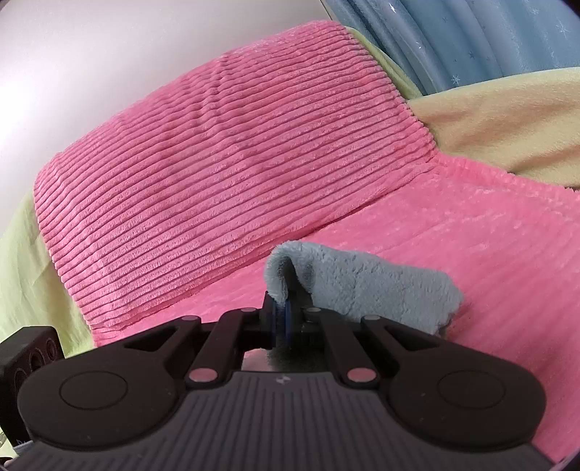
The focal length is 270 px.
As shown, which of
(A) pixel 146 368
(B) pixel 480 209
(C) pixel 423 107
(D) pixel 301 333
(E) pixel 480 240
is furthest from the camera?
(C) pixel 423 107

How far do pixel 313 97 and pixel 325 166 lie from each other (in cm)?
14.0

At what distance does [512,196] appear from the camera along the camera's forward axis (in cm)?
25.6

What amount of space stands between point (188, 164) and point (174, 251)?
0.160 m

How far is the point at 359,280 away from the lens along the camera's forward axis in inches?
4.64

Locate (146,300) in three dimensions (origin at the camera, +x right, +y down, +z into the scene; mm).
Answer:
(-276, 131, 472)

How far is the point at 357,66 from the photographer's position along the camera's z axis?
474 millimetres

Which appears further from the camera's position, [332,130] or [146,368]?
[332,130]

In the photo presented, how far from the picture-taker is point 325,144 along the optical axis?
47.3 centimetres

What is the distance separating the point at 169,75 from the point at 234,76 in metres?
0.274

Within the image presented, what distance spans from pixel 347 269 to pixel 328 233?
32.9 centimetres

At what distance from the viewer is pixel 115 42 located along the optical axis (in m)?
0.532

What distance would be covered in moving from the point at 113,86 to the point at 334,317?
2.694 feet

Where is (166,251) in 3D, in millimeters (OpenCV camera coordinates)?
(-219, 30, 461)

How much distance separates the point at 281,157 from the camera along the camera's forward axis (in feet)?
1.534

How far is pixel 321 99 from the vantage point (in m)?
0.472

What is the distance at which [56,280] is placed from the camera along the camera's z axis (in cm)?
46.3

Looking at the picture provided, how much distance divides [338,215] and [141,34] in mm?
770

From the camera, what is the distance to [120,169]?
1.442 ft

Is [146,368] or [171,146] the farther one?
[171,146]

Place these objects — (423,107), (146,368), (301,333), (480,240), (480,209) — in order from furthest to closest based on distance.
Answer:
(423,107) > (480,209) > (480,240) > (301,333) > (146,368)

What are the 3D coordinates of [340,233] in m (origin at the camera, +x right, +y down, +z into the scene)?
(0.087, -0.002, 0.427)

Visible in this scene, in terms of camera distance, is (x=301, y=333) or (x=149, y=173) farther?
(x=149, y=173)
